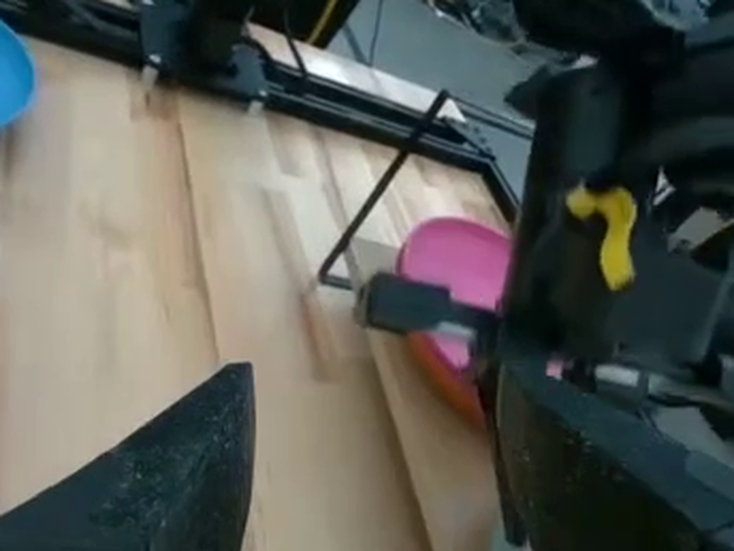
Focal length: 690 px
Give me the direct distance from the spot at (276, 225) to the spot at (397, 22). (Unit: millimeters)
3306
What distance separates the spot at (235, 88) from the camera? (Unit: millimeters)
645
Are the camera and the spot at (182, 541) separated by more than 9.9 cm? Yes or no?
No.
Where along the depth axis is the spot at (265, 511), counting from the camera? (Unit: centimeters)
38
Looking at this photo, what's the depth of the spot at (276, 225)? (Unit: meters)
0.56
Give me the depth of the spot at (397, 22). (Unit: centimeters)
361
